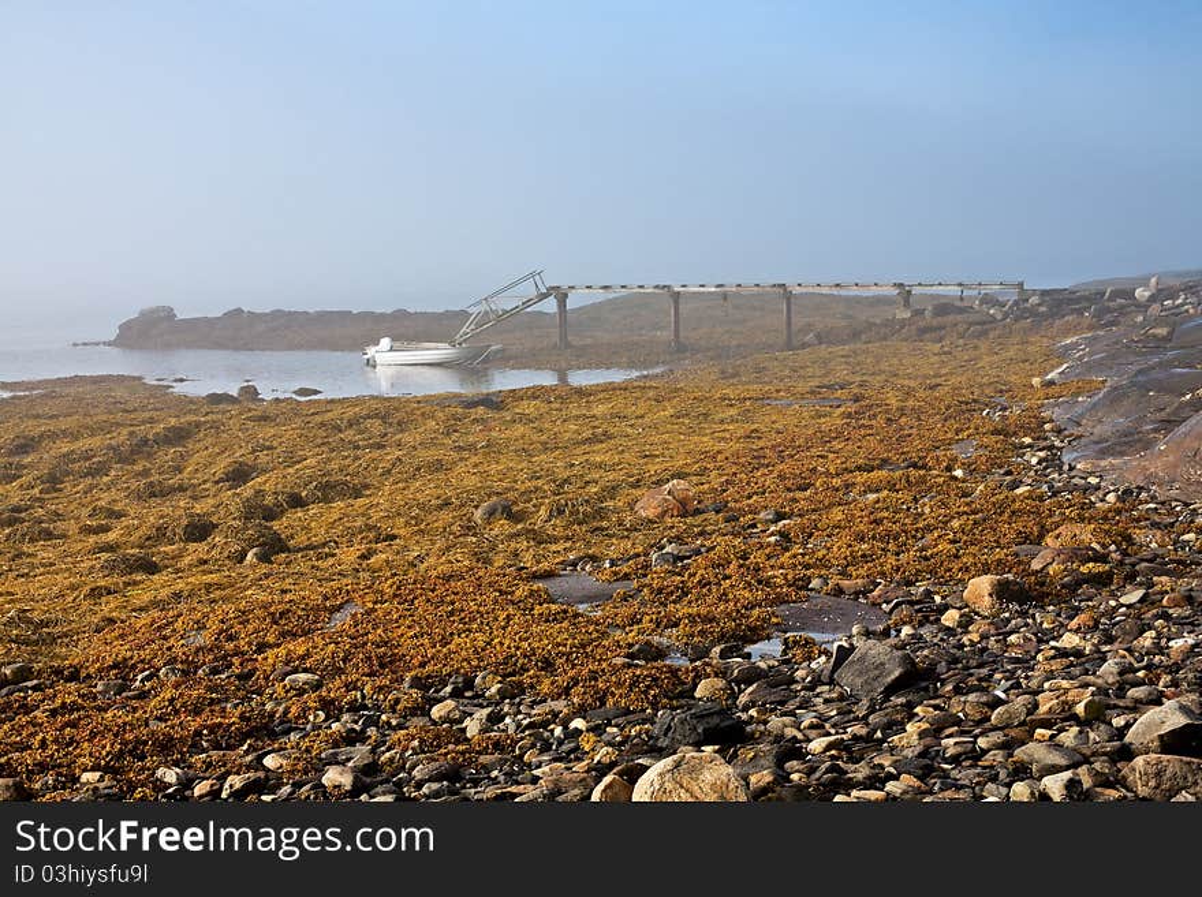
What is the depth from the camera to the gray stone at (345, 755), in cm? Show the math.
Opposite edges: (323, 762), (374, 755)
Actual span parallel to the image plane ≈ 37.9 cm
Span in pixels = sqrt((374 - 323)^2 + (762 - 755)^2) = 51 px
Focal length ≈ 1000 px
Distance from the camera = focal length * actual span / span in pixels = 1000 * 37.9 / 51 = 743.1 cm
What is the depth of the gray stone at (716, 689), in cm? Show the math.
Opposite edges: (695, 688), (734, 691)
Actual span parallel to the image plane ≈ 33.1 cm
Span in pixels = sqrt((734 - 695)^2 + (691 - 688)^2) = 39 px
Distance from the camera = focal length * actual span / span in pixels = 1000 * 33.1 / 39 = 848.7 cm
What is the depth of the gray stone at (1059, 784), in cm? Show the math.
Opposite edges: (1039, 786), (1085, 786)
Actual span parallel to the image plane ≈ 26.9 cm
Span in pixels = 1085 - 1039 = 46 px
Distance from the camera = focal length * actual span / span in pixels = 1000 * 26.9 / 46 = 584.8 cm
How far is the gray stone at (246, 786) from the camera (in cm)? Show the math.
Opposite edges: (222, 789), (267, 782)
Actual span parallel to the image plane ≈ 30.7 cm
Span in pixels = sqrt((267 - 222)^2 + (789 - 782)^2) = 46 px
Distance from the camera = focal length * actual span / span in pixels = 1000 * 30.7 / 46 = 667.4 cm
